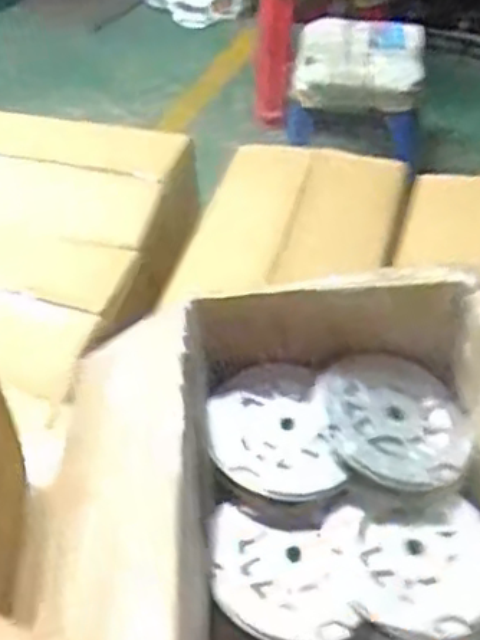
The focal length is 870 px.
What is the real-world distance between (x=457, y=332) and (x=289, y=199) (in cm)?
42.3

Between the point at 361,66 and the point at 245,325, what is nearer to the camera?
the point at 245,325

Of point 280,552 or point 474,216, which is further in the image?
point 474,216

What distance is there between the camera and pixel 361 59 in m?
1.79

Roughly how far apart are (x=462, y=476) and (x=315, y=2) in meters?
1.55

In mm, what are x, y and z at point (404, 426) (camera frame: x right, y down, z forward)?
(140, 90, 755)

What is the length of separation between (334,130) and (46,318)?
45.60 inches

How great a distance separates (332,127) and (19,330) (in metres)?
1.18

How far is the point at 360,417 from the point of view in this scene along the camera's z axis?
2.471ft

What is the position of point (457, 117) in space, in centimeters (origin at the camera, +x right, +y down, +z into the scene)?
(50.6, -47.1, 199.9)

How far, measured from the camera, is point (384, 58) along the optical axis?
1.78 metres

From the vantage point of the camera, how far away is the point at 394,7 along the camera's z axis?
2.10 metres

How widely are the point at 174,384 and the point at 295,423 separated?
124 mm

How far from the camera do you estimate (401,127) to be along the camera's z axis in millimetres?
2018

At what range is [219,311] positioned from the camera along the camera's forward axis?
0.75 meters

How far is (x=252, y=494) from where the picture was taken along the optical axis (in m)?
0.73

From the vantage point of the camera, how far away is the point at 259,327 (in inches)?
30.30

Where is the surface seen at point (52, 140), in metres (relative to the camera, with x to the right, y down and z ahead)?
(-0.280, -0.267, 1.270)

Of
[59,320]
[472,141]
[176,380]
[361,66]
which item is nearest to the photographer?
[176,380]

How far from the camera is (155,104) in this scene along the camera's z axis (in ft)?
7.70

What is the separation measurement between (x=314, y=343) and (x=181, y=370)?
14.6 centimetres

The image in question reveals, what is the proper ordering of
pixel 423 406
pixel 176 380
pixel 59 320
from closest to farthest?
pixel 176 380, pixel 423 406, pixel 59 320

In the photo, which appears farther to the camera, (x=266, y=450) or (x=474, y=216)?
(x=474, y=216)
